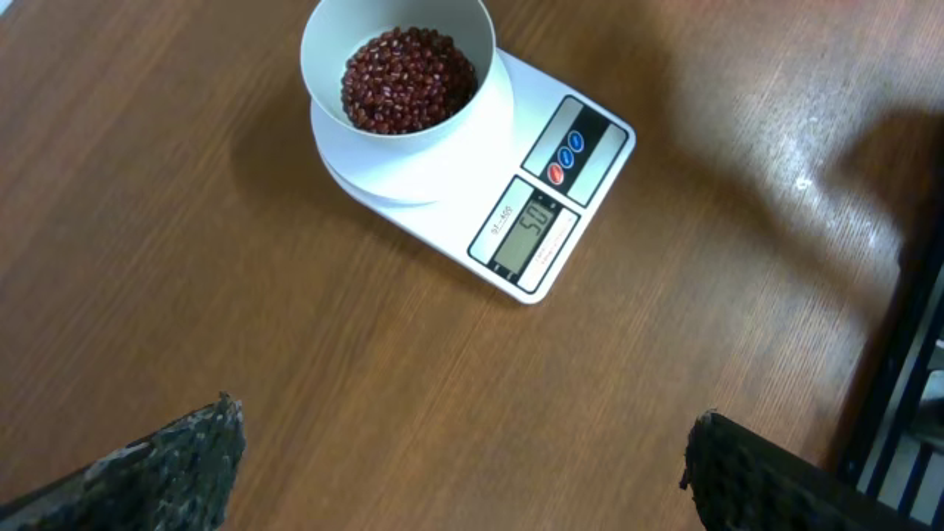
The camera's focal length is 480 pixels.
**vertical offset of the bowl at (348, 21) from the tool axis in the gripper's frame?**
Target offset 79 mm up.

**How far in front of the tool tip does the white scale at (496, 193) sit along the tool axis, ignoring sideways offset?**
About 255 mm along the axis.

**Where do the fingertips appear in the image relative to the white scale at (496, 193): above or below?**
The fingertips appear below the white scale at (496, 193) in the image.

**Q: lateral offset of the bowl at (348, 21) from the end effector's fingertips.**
That's 83 mm left.

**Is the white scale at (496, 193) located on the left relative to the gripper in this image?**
no

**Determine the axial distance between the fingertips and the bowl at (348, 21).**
Approximately 288 mm.

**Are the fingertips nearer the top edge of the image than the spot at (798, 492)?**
Yes.

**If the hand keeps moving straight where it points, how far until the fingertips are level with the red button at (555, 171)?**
Around 268 mm forward.

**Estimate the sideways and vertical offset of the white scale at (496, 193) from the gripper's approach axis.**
It's 17 mm right and 31 mm down in the gripper's frame.

